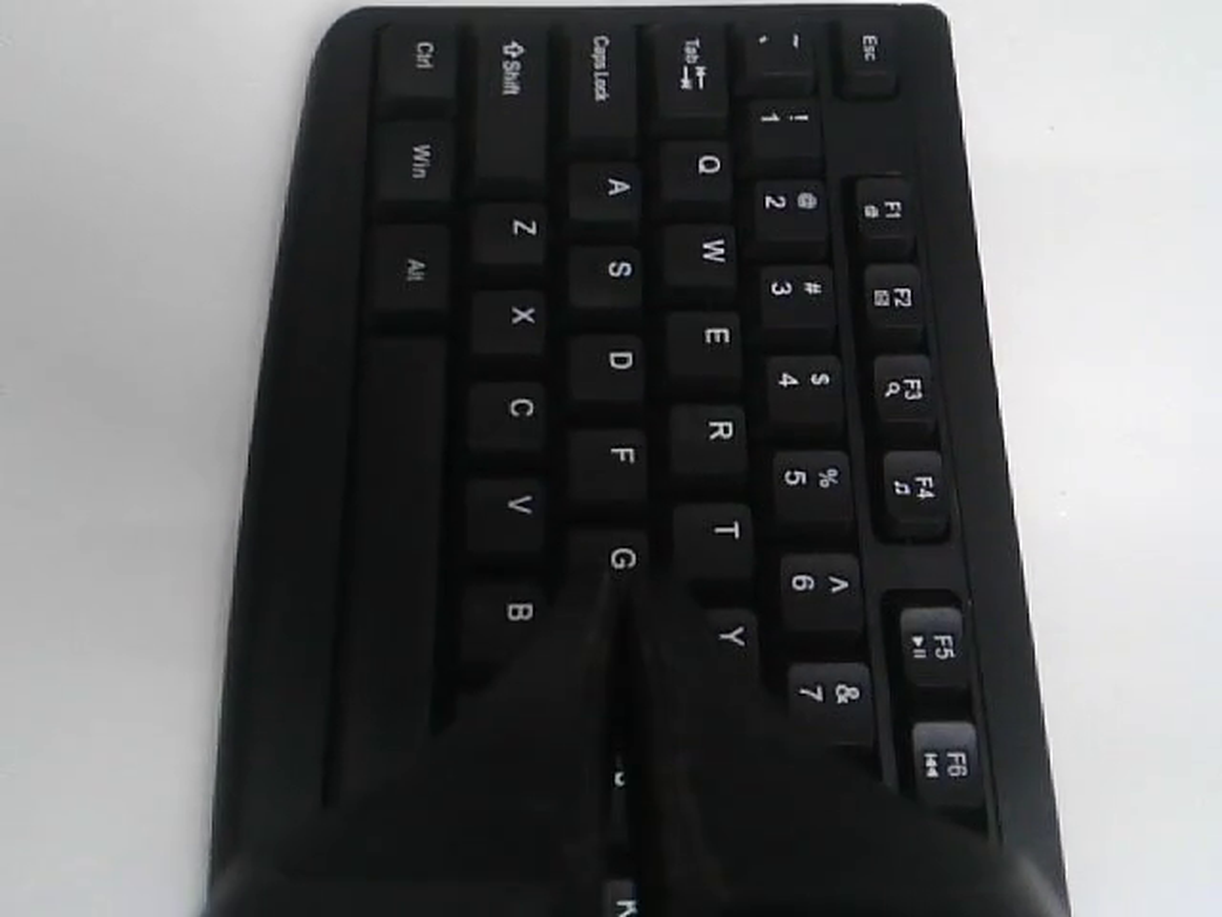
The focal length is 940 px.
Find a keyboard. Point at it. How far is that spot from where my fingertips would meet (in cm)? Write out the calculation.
Where the fingertips would meet: at (621, 683), depth ~ 12.0 cm
Keyboard: at (631, 300), depth ~ 18.4 cm
Ahead = object depth - fingertip depth = 18.4 - 12.0 = 6.4 cm
Right of the fingertips ~ 0.3 cm
Down from the fingertips ~ -5.7 cm
Straight-line distance = sqrt(ahead**2 + right**2 + down**2) = sqrt(6.4**2 + 0.3**2 + (-5.7)**2) = 8.6 cm
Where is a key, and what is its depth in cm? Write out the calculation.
Location: (510, 52)
Opposite edges: (476, 111), (547, 111)
Size in pixels = 547 - 476 = 71 px
Physical size ~ 1.5 cm
Depth = focal length * physical size / size in pixels = 940 * 1.5 / 71 = 19.9 cm
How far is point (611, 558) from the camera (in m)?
0.170
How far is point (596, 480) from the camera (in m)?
0.174
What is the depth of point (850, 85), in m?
0.200
